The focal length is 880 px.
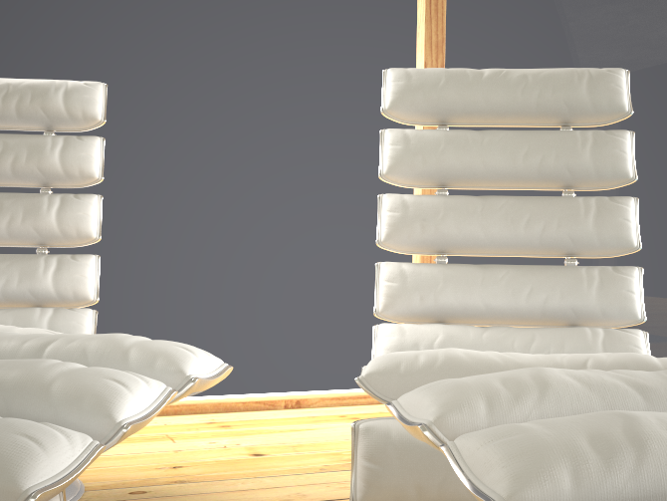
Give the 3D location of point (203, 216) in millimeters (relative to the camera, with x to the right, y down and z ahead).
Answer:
(-415, -108, 2835)

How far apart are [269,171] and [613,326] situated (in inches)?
54.6

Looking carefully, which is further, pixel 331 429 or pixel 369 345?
pixel 369 345

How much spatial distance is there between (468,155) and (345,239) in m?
1.10

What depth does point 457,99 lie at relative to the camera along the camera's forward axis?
6.57 feet

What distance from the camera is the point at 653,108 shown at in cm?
341

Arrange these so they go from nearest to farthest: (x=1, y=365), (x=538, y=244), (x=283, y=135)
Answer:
1. (x=1, y=365)
2. (x=538, y=244)
3. (x=283, y=135)

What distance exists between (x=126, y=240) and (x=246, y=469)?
937mm

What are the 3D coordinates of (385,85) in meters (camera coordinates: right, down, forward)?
(0.12, -0.38, 2.07)

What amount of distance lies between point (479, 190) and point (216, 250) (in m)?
0.98

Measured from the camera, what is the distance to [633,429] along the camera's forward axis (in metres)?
0.70

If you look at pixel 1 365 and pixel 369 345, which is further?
pixel 369 345

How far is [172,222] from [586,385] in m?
2.09

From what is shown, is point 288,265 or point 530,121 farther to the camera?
point 288,265

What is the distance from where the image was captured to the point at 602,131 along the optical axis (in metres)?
1.95

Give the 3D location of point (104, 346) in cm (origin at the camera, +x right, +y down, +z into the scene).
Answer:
(-29, 12, 111)

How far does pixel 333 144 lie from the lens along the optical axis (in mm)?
2979

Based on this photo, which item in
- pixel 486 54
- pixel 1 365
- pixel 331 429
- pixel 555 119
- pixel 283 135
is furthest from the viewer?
pixel 486 54

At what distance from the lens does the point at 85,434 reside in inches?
33.8

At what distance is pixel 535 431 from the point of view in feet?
2.32

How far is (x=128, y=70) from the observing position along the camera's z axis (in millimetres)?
2751

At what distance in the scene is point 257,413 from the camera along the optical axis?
2.83 meters

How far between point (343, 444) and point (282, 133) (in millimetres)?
1062
